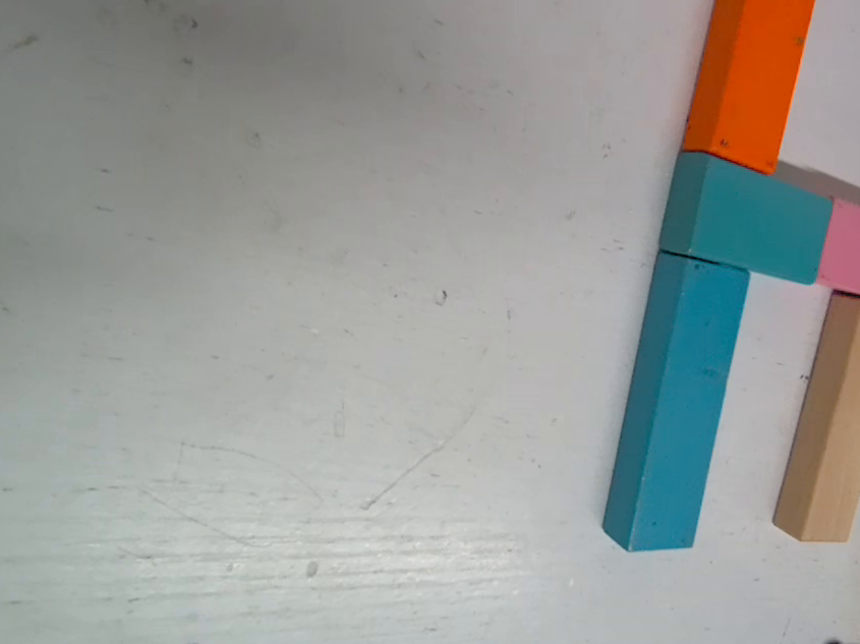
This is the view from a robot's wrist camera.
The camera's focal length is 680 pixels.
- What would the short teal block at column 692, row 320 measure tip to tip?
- Roughly 89 millimetres at its longest.
